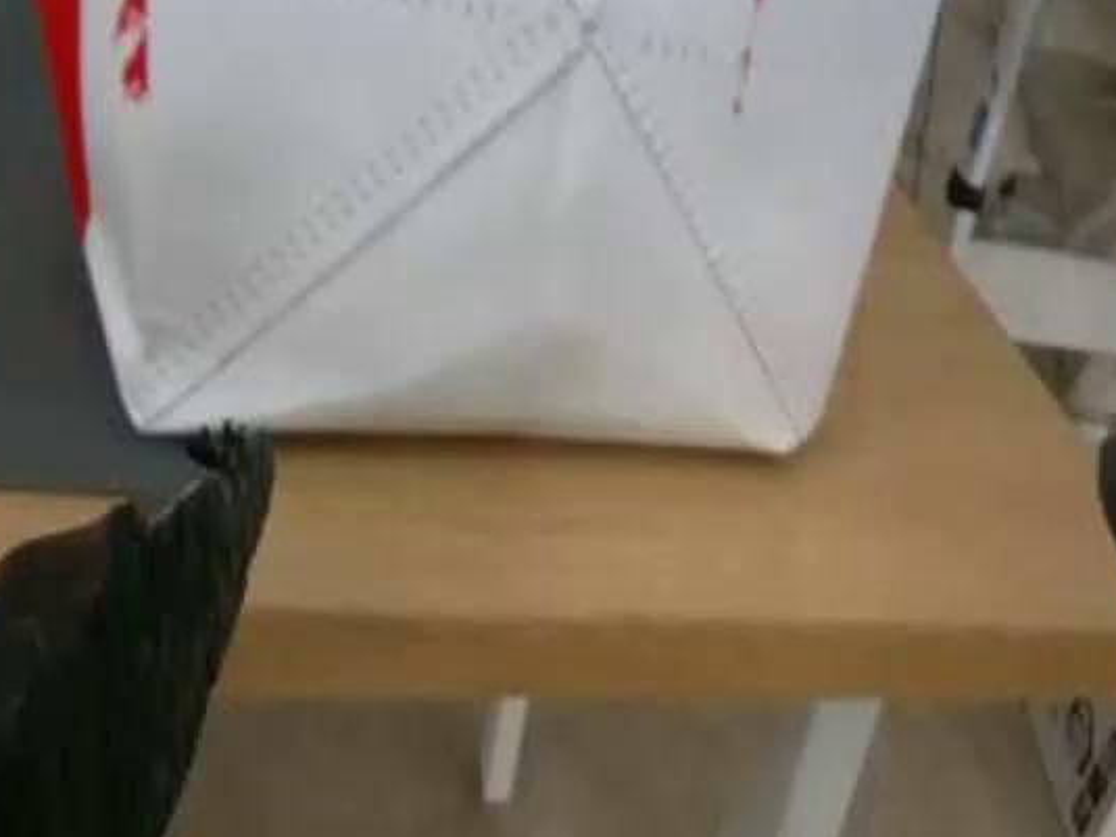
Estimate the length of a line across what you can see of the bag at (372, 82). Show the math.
Physical span ≈ 23.7 cm
Edge pixels: (53, 82), (912, 82)
Span in pixels = 912 − 53 = 859 px
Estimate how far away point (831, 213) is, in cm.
30.3
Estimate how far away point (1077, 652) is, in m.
0.333
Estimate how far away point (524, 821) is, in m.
1.278
